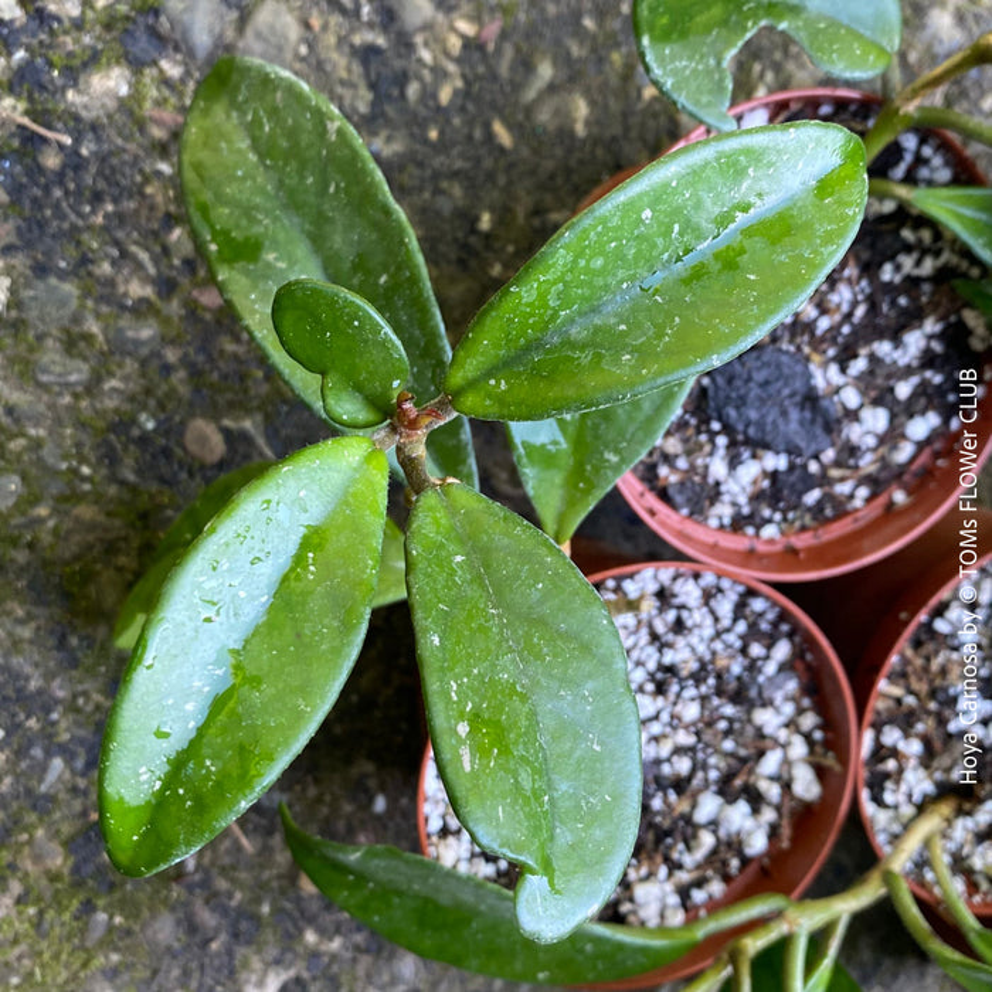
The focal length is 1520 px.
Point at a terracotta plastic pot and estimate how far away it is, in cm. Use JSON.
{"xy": [804, 825], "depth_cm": 25.6}
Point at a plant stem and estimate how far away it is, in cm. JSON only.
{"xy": [836, 903], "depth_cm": 23.8}
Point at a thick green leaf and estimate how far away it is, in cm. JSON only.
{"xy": [526, 702], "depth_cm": 18.3}
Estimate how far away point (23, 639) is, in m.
0.24
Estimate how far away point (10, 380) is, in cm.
24.2
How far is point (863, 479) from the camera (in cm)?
25.3
